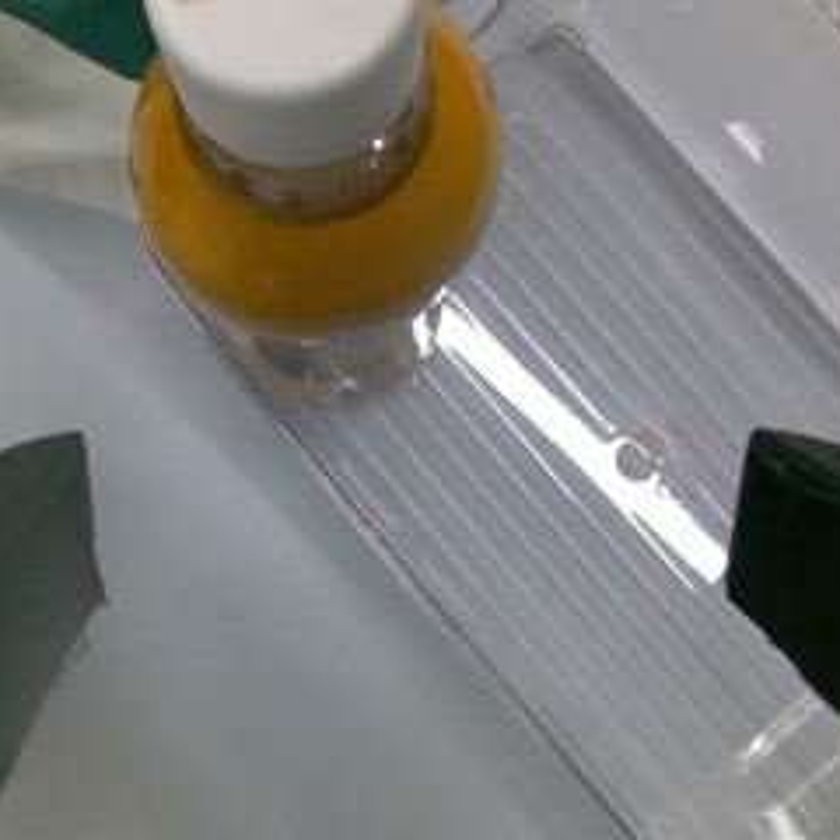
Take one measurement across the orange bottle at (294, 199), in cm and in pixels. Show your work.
Physical size ≈ 5.2 cm
Edge pixels: (138, 199), (491, 199)
Size in the image = 491 − 138 = 353 px
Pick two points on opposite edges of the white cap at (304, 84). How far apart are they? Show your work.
Physical size ≈ 2.5 cm
Edge pixels: (176, 84), (414, 84)
Size in the image = 414 − 176 = 238 px
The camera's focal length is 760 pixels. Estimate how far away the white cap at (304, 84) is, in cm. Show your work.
Distance from the camera = focal length × physical size / size in the image = 760 × 2.5 / 238 = 8.0 cm
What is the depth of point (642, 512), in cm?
23.7
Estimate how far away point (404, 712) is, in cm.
23.6
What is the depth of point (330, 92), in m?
0.075
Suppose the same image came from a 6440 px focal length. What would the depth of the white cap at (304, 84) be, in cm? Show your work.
Distance from the camera = focal length × physical size / size in the image = 6440 × 2.5 / 238 = 67.6 cm
